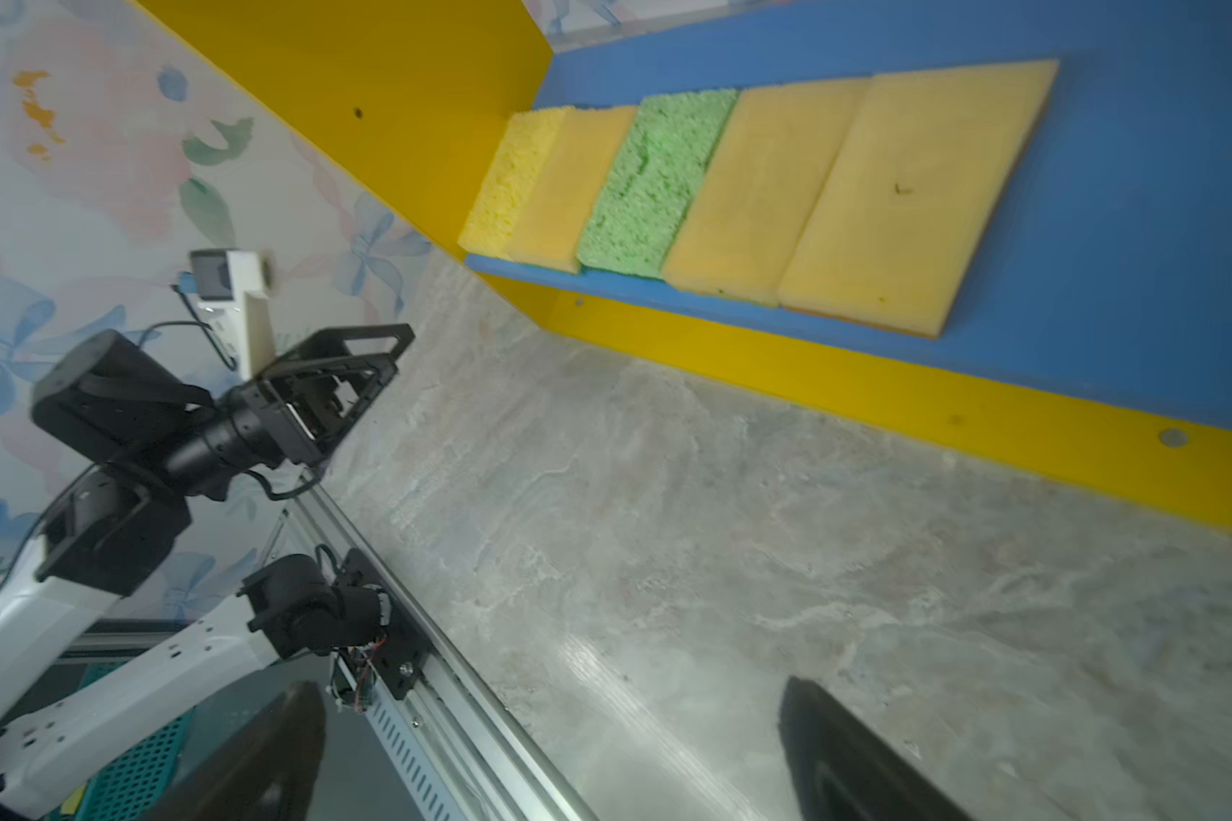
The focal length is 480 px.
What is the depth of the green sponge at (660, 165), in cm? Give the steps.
True span ~ 11.9 cm
Opposite edges: (614, 271), (692, 93)
Apparent span = sqrt((692 - 614)**2 + (271 - 93)**2) = 194 px
Depth = focal length * true span / apparent span = 480 * 11.9 / 194 = 29.4 cm
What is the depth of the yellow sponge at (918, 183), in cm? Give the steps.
True span ~ 7.2 cm
Opposite edges: (842, 148), (989, 215)
Apparent span = sqrt((989 - 842)**2 + (215 - 148)**2) = 162 px
Depth = focal length * true span / apparent span = 480 * 7.2 / 162 = 21.3 cm
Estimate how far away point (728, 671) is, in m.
0.361
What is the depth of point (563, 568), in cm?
46.2
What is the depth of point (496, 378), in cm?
58.5
